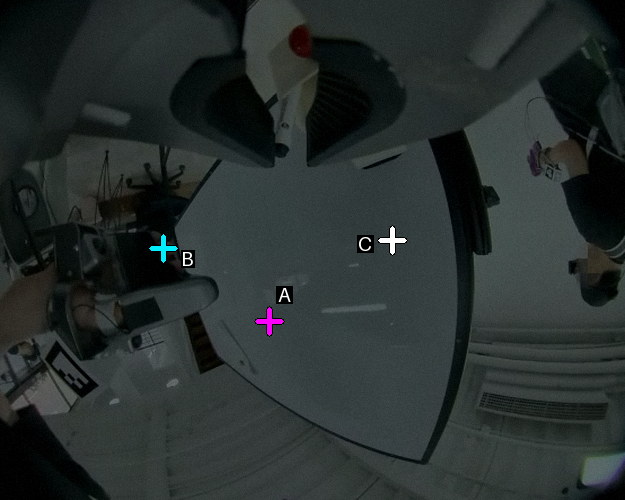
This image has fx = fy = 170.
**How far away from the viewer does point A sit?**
43 cm

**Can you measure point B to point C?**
27 cm

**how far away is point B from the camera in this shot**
14 cm

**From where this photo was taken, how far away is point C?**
21 cm

